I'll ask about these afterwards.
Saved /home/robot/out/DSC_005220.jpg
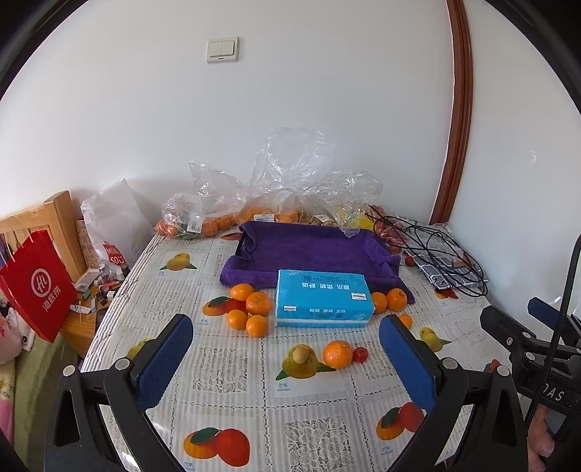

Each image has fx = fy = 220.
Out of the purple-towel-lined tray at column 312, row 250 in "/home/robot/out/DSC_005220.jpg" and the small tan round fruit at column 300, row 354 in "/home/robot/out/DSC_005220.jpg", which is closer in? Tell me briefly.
Looks like the small tan round fruit.

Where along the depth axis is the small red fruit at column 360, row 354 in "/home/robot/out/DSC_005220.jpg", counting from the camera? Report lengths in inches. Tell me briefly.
The camera is 11.6 inches from the small red fruit at column 360, row 354 in "/home/robot/out/DSC_005220.jpg".

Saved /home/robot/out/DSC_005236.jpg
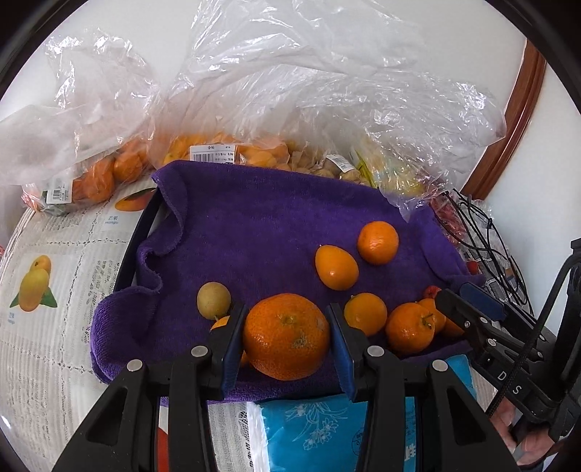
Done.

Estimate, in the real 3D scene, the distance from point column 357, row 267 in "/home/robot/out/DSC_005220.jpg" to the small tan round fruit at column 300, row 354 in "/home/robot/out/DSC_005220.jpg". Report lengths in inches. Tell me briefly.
Close to 10.5 inches.

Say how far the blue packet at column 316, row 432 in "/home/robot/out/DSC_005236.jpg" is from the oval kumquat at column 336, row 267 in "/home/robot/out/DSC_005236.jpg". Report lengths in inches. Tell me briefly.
Around 4.9 inches.

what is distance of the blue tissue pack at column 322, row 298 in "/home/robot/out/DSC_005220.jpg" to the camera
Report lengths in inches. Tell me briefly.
The camera is 13.1 inches from the blue tissue pack at column 322, row 298 in "/home/robot/out/DSC_005220.jpg".

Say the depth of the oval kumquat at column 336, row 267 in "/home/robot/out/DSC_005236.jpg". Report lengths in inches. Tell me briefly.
About 6.8 inches from the camera.

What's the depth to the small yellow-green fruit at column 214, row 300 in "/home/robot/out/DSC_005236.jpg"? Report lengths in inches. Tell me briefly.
5.4 inches, roughly.

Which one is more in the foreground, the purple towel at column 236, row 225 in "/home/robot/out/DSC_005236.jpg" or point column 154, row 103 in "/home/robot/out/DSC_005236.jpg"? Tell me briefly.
Going with point column 154, row 103 in "/home/robot/out/DSC_005236.jpg".

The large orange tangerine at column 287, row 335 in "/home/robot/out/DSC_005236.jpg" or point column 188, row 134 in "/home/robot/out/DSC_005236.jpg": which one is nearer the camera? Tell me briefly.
It looks like the large orange tangerine at column 287, row 335 in "/home/robot/out/DSC_005236.jpg" is nearer.

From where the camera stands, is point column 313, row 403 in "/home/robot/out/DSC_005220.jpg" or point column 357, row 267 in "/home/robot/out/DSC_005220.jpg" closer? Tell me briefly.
Point column 313, row 403 in "/home/robot/out/DSC_005220.jpg", it seems.

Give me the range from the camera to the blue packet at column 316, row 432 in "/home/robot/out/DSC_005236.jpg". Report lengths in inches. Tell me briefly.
Estimated at 2.9 inches.

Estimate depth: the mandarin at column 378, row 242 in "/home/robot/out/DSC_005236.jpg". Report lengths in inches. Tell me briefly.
Estimated at 7.9 inches.

